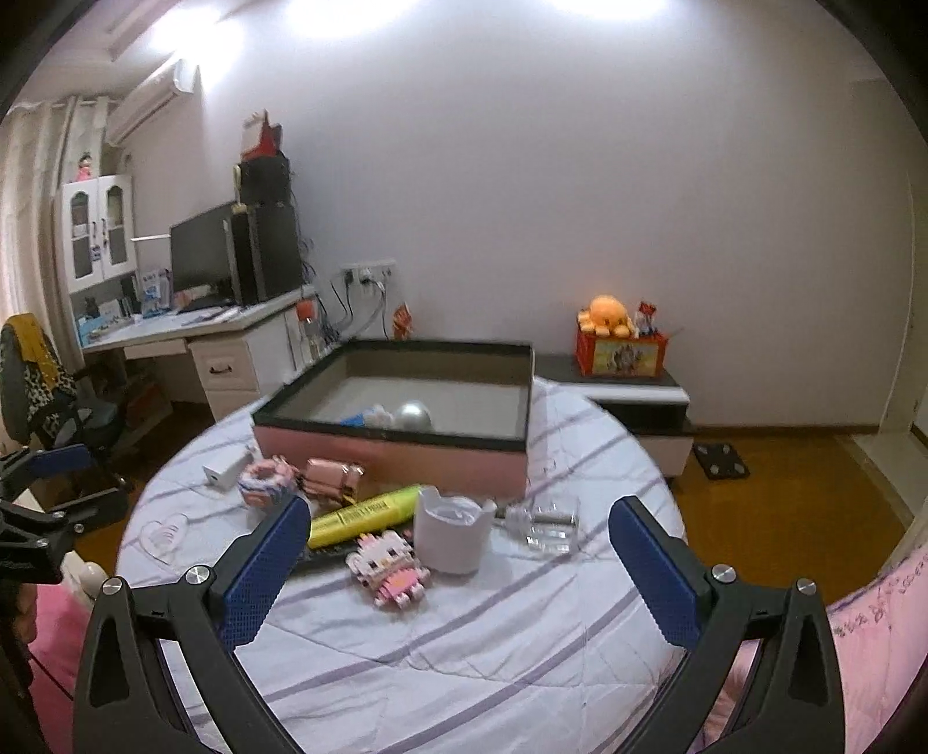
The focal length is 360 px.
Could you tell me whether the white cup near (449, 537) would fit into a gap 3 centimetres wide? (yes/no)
No.
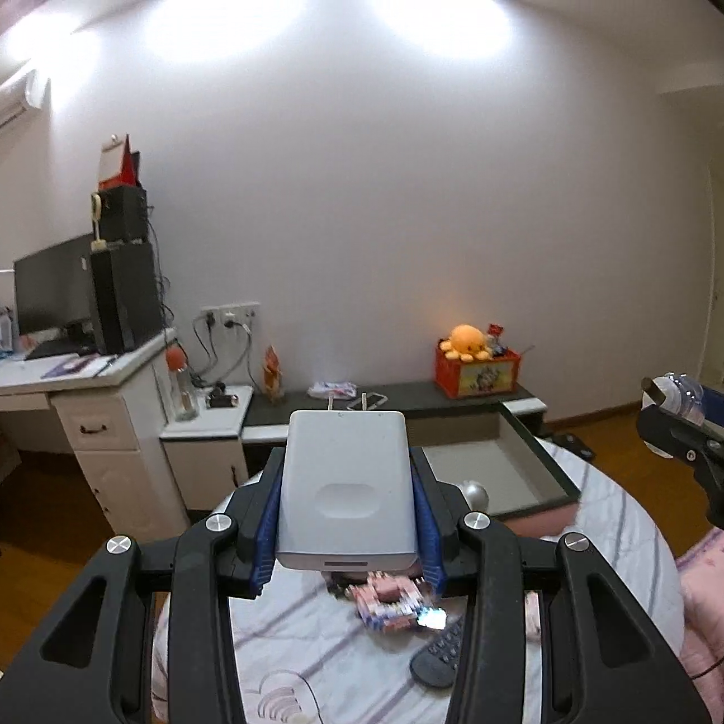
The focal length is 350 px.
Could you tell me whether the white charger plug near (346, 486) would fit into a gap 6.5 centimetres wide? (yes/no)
Yes.
